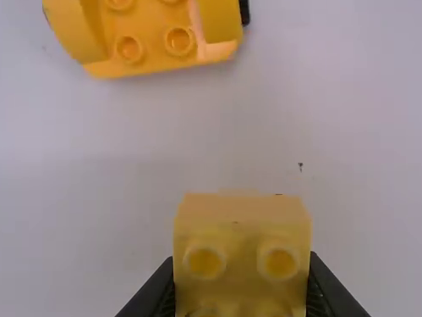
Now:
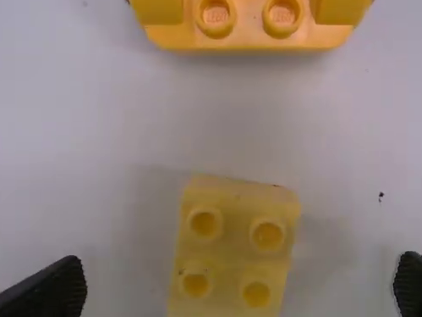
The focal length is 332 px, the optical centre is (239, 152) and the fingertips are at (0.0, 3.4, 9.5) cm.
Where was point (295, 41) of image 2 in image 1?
[195, 59]
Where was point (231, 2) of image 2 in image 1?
[140, 38]
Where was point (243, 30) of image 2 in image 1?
[156, 57]
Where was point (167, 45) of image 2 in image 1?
[103, 76]
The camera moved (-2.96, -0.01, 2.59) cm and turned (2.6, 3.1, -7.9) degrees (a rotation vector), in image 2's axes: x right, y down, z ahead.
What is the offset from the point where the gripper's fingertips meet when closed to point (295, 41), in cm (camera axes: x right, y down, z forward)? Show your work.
Same point in image 1: (195, 59)
Lens distortion: small
Without the rotation = (195, 59) rotated by (-2.6, -3.1, 7.9) degrees = (189, 68)
Shift in x = 189 − 295 = -106 px
Pixels from centre = 189 − 239 = -50 px
Depth = (focal length × move right − pixels from centre × move ahead) / shift = (332 × (-2.96) − (-50) × 2.59) / (-106) = (-982.72 − (-129.5)) / (-106) = -853.22 / (-106) = 8.0 cm
Right of the camera = (x − centre x) × depth / focal length = (295 − 239) × 8.0 / 332 = 1.3 cm
Down from the camera = (y − centre y) × depth / focal length = (41 − 152) × 8.0 / 332 = -2.7 cm
From the fingertips = (right, down, depth) − fingertips = (1.3, -2.7, 8.0) − (0.0, 3.4, 9.5) = (1.3, -6.1, -1.5) cm
Between the fingers? no
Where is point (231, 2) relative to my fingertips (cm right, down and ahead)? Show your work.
Same point in image 1: (140, 38)
Lens distortion: small
Without the rotation = (140, 38) rotated by (-2.6, -3.1, 7.9) degrees = (138, 39)
Shift in x = 138 − 231 = -93 px
Pixels from centre = 138 − 239 = -101 px
Depth = (focal length × move right − pixels from centre × move ahead) / shift = (332 × (-2.96) − (-101) × 2.59) / (-93) = (-982.72 − (-261.59)) / (-93) = -721.13 / (-93) = 7.8 cm
Right of the camera = (x − centre x) × depth / focal length = (231 − 239) × 7.8 / 332 = -0.2 cm
Down from the camera = (y − centre y) × depth / focal length = (2 − 152) × 7.8 / 332 = -3.5 cm
From the fingertips = (right, down, depth) − fingertips = (-0.2, -3.5, 7.8) − (0.0, 3.4, 9.5) = (-0.2, -6.9, -1.7) cm
Between the fingers? no
